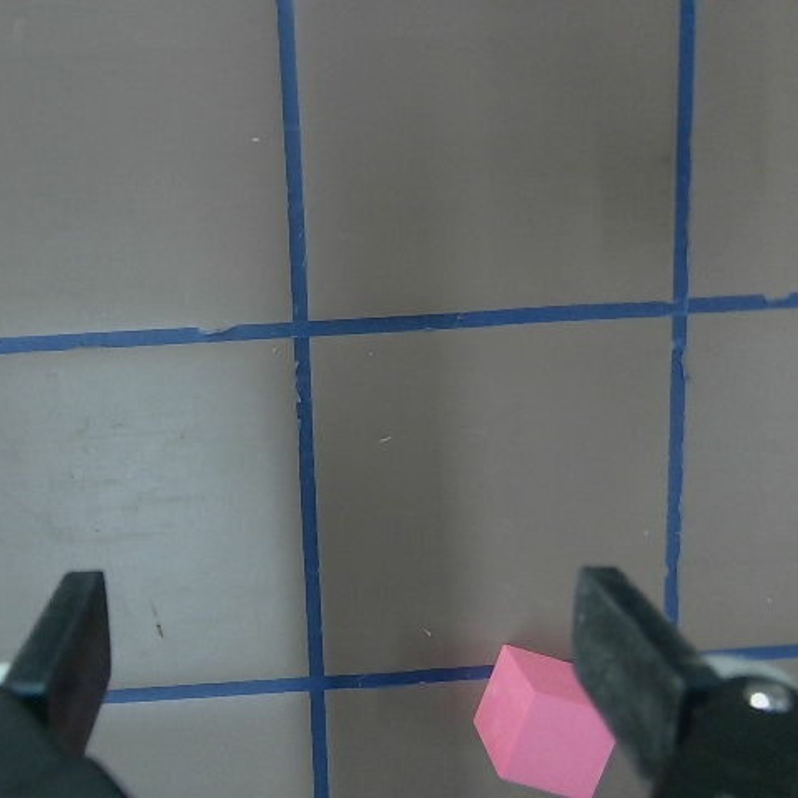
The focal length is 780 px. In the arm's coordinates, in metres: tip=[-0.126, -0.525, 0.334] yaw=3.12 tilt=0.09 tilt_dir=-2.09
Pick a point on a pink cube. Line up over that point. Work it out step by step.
Pink cube: at (546, 738)
Where the gripper would land: (293, 391)
Gap right in the picture: about 0.144 m
Gap up in the picture: about -0.204 m
Picture right, in the arm's axes = (cos(yaw), sin(yaw)) = (cos(3.12), sin(3.12)) = (-1.000, 0.022)
Picture up, in the arm's axes = (-sin(yaw), cos(yaw)) = (-0.022, -1.000)
Move = gap right * picture right + gap up * picture up = 0.144 * (-1.000, 0.022) + (-0.204) * (-0.022, -1.000) = (-0.140, 0.207) m
Target = tip + move = (-0.126, -0.525) + (-0.140, 0.207) = (-0.266, -0.318) m
Length of the move = sqrt((-0.140)^2 + 0.207^2) = 0.250 m
Lined up before moving (within 0.02 m)? 0.250 >= 0.02, so no
